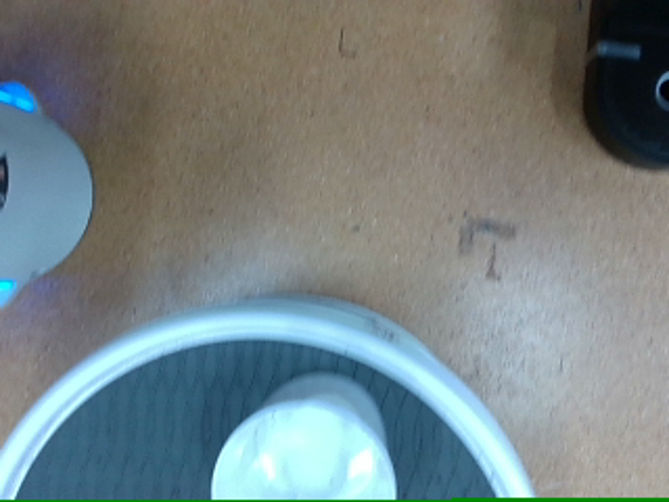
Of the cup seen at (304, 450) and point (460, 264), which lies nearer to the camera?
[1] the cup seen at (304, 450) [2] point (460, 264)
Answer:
[1] the cup seen at (304, 450)
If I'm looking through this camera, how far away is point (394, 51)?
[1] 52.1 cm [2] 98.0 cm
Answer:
[1] 52.1 cm
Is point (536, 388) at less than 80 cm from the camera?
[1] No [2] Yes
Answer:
[2] Yes
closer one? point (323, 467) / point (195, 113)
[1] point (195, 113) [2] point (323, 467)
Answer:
[2] point (323, 467)
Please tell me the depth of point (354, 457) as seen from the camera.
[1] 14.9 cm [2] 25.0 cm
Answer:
[2] 25.0 cm
